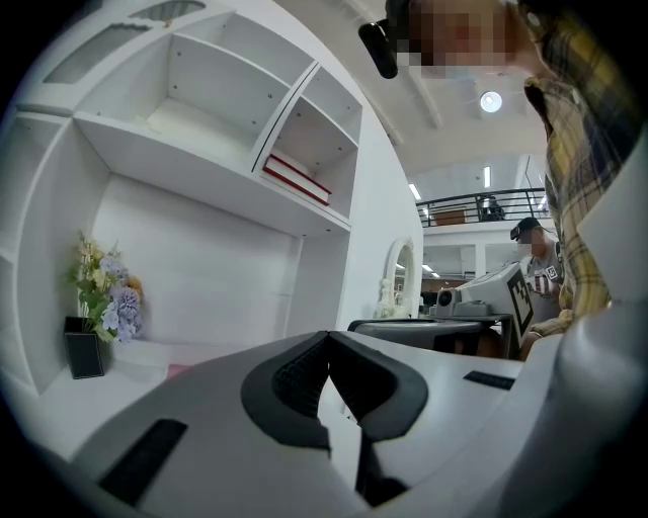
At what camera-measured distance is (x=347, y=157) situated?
0.488m

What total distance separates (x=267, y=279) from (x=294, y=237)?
189 mm

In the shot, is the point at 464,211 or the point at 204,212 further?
the point at 464,211

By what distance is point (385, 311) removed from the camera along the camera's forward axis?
2.823 ft

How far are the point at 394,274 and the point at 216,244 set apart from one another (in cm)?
105.7

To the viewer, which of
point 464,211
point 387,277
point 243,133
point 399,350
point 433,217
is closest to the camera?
point 399,350

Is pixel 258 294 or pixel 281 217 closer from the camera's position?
pixel 281 217

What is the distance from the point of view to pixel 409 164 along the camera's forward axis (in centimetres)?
436.0

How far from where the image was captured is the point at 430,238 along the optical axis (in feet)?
11.069

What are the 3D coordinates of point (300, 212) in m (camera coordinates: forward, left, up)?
(0.356, 0.061, 0.106)

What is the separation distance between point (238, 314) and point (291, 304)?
0.627 ft

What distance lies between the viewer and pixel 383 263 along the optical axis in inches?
41.76

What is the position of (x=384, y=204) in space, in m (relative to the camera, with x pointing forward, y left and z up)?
(1.096, -0.451, 0.402)

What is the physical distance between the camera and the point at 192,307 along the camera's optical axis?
344 millimetres

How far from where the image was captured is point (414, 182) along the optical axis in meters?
4.970

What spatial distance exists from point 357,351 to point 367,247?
2.869 ft

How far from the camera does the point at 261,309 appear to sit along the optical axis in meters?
0.486

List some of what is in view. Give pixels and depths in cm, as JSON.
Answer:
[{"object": "red book", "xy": [299, 181], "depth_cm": 30.3}]
